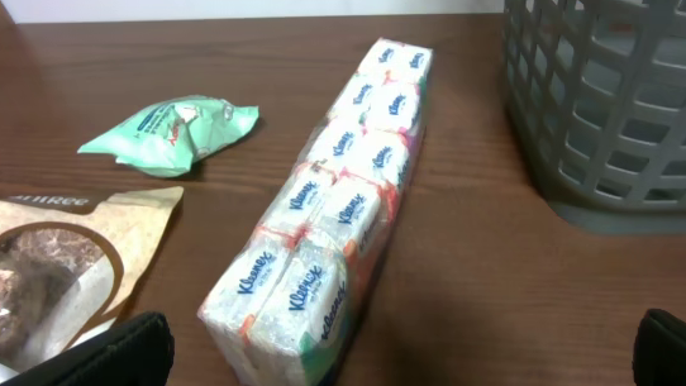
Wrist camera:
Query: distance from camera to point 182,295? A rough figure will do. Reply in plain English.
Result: Relative to the camera, point 182,295 sits at a depth of 27 cm.
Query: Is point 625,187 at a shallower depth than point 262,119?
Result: yes
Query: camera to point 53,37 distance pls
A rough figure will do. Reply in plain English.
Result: Seen from the camera, point 53,37 lies at a depth of 59 cm.
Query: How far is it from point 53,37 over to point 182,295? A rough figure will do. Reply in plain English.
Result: The distance from point 53,37 to point 182,295 is 52 cm.
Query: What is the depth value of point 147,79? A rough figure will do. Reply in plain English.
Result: Point 147,79 lies at roughly 49 cm from the camera.
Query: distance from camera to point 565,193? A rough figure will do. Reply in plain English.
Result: Measured from the camera, point 565,193 is 27 cm away.
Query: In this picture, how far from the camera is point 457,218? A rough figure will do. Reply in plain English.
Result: Point 457,218 appears at a camera distance of 30 cm.
